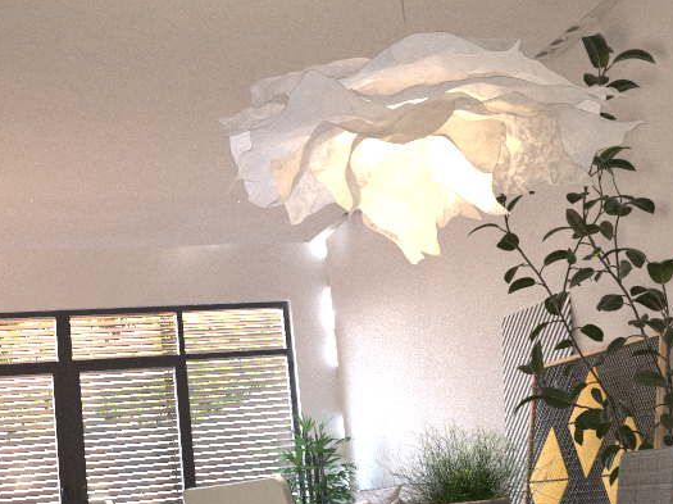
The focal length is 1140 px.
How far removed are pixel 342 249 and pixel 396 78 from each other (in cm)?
855

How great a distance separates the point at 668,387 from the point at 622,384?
3.68 ft

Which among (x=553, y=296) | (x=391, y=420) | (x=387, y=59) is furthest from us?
(x=391, y=420)

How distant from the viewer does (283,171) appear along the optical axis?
9.90 feet

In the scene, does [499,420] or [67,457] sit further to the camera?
[67,457]

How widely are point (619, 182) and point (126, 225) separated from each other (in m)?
4.87

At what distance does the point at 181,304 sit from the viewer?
37.2ft

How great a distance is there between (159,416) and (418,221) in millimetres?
8643

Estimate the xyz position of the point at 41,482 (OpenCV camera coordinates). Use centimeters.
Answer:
(-279, 218, 1062)

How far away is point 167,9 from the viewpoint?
19.5ft

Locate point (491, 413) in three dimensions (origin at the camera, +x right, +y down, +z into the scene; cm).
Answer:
(115, 120, 838)

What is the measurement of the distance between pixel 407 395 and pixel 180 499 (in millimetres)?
2670

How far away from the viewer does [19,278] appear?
1084 centimetres

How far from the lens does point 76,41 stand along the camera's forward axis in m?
6.21

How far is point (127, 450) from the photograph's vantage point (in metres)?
10.9

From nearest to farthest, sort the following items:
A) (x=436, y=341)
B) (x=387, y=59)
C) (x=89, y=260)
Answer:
1. (x=387, y=59)
2. (x=436, y=341)
3. (x=89, y=260)

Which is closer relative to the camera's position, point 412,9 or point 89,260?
point 412,9

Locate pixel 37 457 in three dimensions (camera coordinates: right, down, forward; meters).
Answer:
(-2.83, 1.94, 10.67)

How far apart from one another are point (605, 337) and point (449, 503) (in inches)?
171

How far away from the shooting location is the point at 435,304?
30.5 feet

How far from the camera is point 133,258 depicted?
36.9 ft

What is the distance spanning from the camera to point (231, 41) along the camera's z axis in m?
6.42
